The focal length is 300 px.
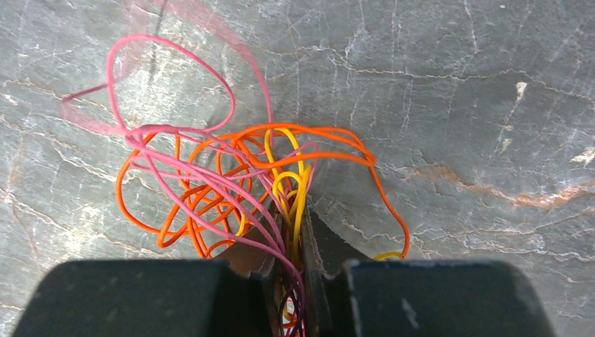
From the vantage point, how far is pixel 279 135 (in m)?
0.14

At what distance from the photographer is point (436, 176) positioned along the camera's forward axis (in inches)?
5.73

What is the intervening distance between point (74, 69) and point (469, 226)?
204mm

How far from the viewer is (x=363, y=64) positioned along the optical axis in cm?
13.1

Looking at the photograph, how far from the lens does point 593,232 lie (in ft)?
0.49

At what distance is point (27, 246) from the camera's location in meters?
0.17

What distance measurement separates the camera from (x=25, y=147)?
0.490 feet

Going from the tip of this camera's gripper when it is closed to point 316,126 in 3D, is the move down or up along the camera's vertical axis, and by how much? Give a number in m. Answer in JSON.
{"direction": "up", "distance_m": 0.037}

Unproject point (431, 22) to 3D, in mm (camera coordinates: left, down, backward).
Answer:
(-57, -61, -125)

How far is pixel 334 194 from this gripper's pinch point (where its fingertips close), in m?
0.02

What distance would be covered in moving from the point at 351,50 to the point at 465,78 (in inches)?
2.03

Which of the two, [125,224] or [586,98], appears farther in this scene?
[125,224]

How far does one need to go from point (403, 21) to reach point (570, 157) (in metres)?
0.10

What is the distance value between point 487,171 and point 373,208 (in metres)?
0.06

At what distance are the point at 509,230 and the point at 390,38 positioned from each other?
113 mm

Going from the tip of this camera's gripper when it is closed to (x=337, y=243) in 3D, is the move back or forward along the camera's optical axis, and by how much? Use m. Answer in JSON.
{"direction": "back", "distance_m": 0.061}

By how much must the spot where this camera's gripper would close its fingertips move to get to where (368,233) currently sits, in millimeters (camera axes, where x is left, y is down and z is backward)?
(-38, 16, -7)

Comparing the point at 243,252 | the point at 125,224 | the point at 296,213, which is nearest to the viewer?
the point at 243,252

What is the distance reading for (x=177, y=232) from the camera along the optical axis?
14.7 cm

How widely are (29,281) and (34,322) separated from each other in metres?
0.20

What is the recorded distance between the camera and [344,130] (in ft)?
0.46

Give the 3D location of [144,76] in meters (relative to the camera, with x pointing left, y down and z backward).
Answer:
(0.068, -0.042, -0.137)

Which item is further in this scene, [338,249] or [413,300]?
[338,249]

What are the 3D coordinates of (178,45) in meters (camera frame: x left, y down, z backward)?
(0.051, -0.054, -0.132)

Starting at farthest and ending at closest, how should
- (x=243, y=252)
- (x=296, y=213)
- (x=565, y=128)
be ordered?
(x=565, y=128)
(x=296, y=213)
(x=243, y=252)

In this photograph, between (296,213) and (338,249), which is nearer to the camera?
(338,249)

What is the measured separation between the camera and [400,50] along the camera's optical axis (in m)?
0.13
